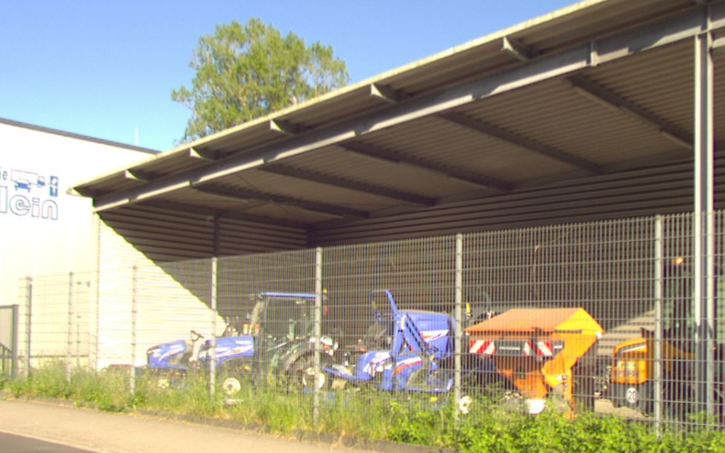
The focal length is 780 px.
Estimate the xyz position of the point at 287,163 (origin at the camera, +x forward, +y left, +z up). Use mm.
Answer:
(17735, 1656, 1327)

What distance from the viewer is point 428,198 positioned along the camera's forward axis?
70.6ft

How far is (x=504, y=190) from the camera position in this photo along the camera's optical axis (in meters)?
20.0

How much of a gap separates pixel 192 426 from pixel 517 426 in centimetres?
515

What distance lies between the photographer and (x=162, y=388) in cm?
1369

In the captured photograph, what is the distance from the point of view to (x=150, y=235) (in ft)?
68.6

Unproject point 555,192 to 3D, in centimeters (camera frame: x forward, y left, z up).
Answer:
(1894, -469, 78)

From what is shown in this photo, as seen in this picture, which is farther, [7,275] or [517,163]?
[7,275]

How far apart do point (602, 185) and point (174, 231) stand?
36.8 feet

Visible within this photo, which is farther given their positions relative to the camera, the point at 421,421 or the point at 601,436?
the point at 421,421

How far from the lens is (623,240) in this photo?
17.6 meters

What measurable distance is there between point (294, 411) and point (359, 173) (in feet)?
28.7

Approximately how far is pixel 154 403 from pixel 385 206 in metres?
10.8

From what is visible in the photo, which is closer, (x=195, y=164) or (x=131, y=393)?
(x=131, y=393)

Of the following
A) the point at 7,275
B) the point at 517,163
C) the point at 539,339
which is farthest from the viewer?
the point at 7,275

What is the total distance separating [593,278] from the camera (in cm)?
1794

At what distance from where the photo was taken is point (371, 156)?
16250mm

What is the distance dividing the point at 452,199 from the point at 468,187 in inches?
32.4

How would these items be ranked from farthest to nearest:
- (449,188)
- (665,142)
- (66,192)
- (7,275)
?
(66,192)
(7,275)
(449,188)
(665,142)

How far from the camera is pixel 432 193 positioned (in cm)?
2105

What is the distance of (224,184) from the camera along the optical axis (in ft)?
63.9

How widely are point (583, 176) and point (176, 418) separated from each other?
11.0 metres

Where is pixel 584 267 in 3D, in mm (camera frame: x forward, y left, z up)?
(18195, -5217, -924)
